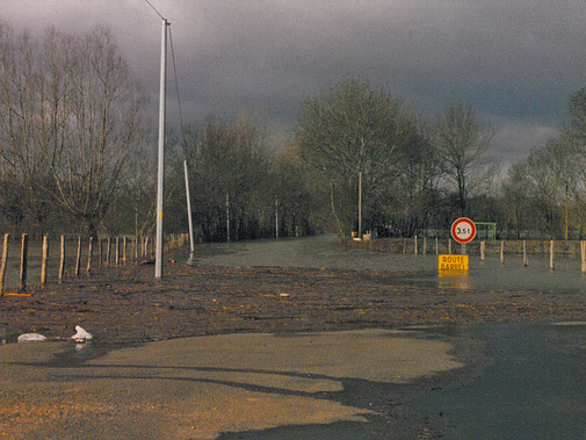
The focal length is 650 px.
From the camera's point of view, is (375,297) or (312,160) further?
(312,160)

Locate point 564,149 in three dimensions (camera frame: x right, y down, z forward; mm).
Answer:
(28272, -7373, 66825)

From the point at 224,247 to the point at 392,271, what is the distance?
37.1 m

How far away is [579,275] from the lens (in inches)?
1159

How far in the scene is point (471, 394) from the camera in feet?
21.7

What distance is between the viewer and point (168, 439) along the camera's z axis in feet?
16.4

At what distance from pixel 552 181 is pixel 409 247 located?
24.0 meters

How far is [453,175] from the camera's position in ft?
236

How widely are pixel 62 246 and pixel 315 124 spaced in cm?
4627

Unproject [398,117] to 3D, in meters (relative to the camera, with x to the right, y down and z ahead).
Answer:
(11.07, -10.69, 67.86)

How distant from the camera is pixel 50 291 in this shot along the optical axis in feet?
61.3

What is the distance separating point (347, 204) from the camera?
66917 mm

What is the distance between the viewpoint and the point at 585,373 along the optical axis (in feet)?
24.9

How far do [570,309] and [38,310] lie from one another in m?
11.9

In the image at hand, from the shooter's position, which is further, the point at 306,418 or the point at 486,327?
the point at 486,327

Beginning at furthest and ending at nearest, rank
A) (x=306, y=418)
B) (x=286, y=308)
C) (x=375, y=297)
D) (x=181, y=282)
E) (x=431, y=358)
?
(x=181, y=282)
(x=375, y=297)
(x=286, y=308)
(x=431, y=358)
(x=306, y=418)

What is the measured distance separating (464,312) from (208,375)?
8.27 metres

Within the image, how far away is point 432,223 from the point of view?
7421 cm

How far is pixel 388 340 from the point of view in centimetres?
1003

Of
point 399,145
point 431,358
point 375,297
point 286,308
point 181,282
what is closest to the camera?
point 431,358

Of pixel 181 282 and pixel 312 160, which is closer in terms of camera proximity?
pixel 181 282

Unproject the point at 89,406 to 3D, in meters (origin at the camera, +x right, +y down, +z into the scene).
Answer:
(-1.81, 1.67, 5.86)

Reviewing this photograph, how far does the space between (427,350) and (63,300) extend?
1053cm
